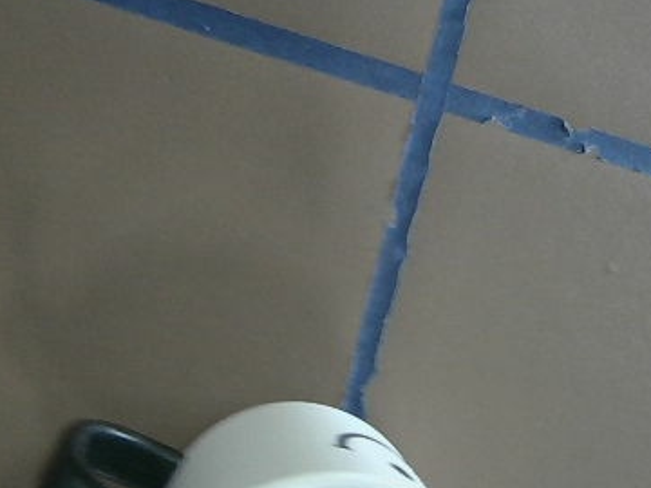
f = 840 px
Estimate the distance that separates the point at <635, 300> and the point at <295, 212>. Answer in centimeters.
about 13.2 centimeters
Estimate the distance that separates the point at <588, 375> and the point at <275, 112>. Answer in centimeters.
about 14.9 centimeters
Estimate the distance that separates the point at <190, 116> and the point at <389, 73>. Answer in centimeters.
about 6.9 centimeters
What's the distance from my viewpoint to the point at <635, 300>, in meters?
about 0.308 meters
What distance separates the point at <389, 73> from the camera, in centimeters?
about 28.9 centimeters
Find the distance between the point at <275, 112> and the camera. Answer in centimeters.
about 28.4 centimeters
